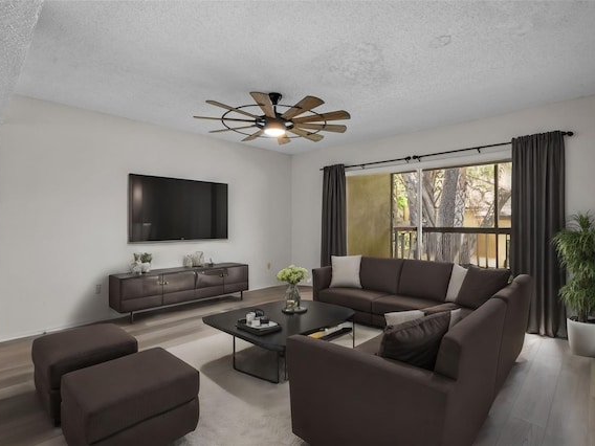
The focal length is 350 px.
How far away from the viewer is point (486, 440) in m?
1.96

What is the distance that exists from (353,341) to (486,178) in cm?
313

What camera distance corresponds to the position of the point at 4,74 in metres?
2.78

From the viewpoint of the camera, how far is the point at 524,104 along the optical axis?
3.94 m

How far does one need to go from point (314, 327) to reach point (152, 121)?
3.66 meters

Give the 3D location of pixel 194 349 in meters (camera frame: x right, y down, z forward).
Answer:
(-1.00, 1.24, 3.47)

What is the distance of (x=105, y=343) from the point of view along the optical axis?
97.7 inches

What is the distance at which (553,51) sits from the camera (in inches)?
108

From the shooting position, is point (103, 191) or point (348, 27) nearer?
point (348, 27)

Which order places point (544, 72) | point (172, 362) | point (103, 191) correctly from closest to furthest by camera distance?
point (172, 362) < point (544, 72) < point (103, 191)

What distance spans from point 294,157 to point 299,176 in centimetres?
41

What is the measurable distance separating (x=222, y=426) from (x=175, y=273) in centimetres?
286

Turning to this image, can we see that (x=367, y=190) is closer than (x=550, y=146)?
No

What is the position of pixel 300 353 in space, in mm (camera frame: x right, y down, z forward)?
(16, 702, 1886)

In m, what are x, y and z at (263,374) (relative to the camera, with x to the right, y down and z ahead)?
(-0.27, 1.24, 2.88)

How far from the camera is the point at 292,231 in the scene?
6950mm

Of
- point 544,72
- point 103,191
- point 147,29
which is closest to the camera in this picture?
point 147,29

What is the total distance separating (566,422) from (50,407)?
3188 mm

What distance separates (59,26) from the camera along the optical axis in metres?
2.56

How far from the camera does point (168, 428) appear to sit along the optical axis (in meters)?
1.94

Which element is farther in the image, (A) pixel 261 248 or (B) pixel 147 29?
(A) pixel 261 248

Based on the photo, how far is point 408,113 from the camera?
4.35m

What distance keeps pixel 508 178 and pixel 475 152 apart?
0.60 meters
